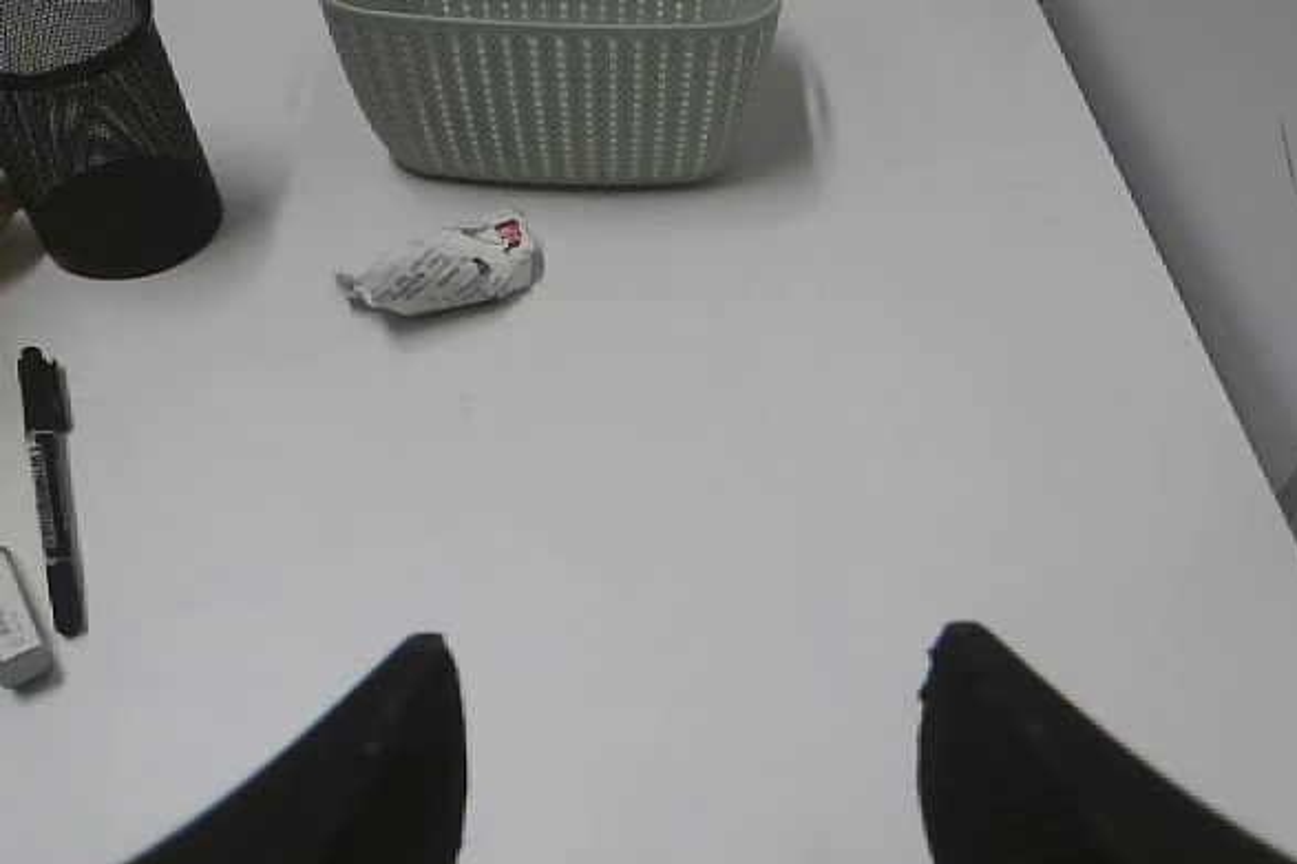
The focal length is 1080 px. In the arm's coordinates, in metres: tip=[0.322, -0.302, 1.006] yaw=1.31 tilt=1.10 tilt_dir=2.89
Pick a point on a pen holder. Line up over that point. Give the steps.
Pen holder: at (104, 166)
Spot straight below the gripper: below the picture
Gap right in the picture: about -0.230 m
Gap up in the picture: about 0.319 m
Picture right, in the arm's axes = (cos(yaw), sin(yaw)) = (cos(1.31), sin(1.31)) = (0.258, 0.966)
Picture up, in the arm's axes = (-sin(yaw), cos(yaw)) = (-0.966, 0.258)
Move = gap right * picture right + gap up * picture up = -0.230 * (0.258, 0.966) + 0.319 * (-0.966, 0.258) = (-0.367, -0.140) m
New position = tip + move = (0.322, -0.302) + (-0.367, -0.140) = (-0.045, -0.442) m
Length of the move = sqrt((-0.367)^2 + (-0.140)^2) = 0.393 m
Lined up before moving (within 0.02 m)? 0.393 >= 0.02, so no
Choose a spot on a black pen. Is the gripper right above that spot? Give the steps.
Black pen: at (40, 387)
Spot straight below the gripper: below the picture
Gap right in the picture: about -0.247 m
Gap up in the picture: about 0.240 m
Picture right, in the arm's axes = (cos(yaw), sin(yaw)) = (cos(1.31), sin(1.31)) = (0.258, 0.966)
Picture up, in the arm's axes = (-sin(yaw), cos(yaw)) = (-0.966, 0.258)
Move = gap right * picture right + gap up * picture up = -0.247 * (0.258, 0.966) + 0.240 * (-0.966, 0.258) = (-0.296, -0.177) m
New position = tip + move = (0.322, -0.302) + (-0.296, -0.177) = (0.026, -0.479) m
Length of the move = sqrt((-0.296)^2 + (-0.177)^2) = 0.345 m
Lined up (within 0.02 m)? 0.345 >= 0.02, so no
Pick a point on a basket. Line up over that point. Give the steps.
Basket: at (610, 93)
Spot straight below the gripper: below the picture
Gap right in the picture: about -0.032 m
Gap up in the picture: about 0.368 m
Picture right, in the arm's axes = (cos(yaw), sin(yaw)) = (cos(1.31), sin(1.31)) = (0.258, 0.966)
Picture up, in the arm's axes = (-sin(yaw), cos(yaw)) = (-0.966, 0.258)
Move = gap right * picture right + gap up * picture up = -0.032 * (0.258, 0.966) + 0.368 * (-0.966, 0.258) = (-0.364, 0.064) m
New position = tip + move = (0.322, -0.302) + (-0.364, 0.064) = (-0.042, -0.238) m
Length of the move = sqrt((-0.364)^2 + 0.064^2) = 0.370 m
Lined up before moving (within 0.02 m)? 0.370 >= 0.02, so no
